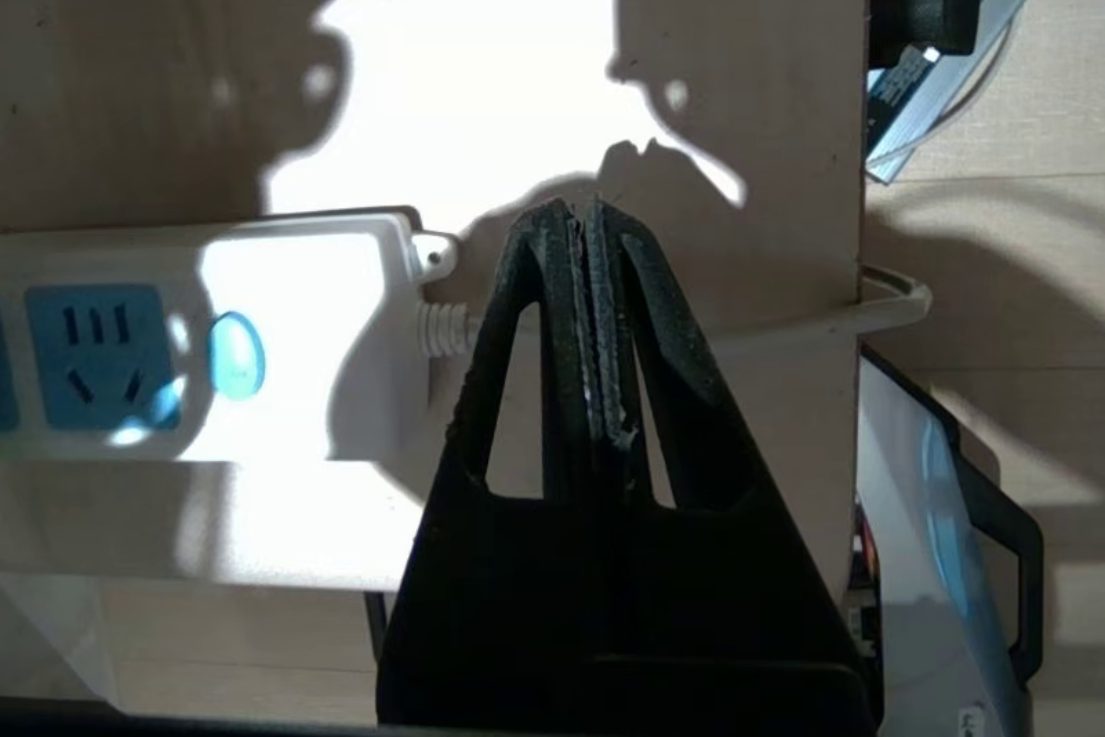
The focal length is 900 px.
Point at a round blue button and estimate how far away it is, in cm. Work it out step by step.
Pixel: (233, 342)
Endpoints: (237, 313), (237, 399)
Size in the image = 399 - 313 = 86 px
True size: about 2.0 cm
Depth = focal length * true size / size in the image = 900 * 2.0 / 86 = 20.9 cm
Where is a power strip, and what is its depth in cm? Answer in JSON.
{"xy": [171, 342], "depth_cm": 20.7}
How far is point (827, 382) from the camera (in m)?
0.218
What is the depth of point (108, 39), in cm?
24.0
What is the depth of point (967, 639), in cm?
79.4
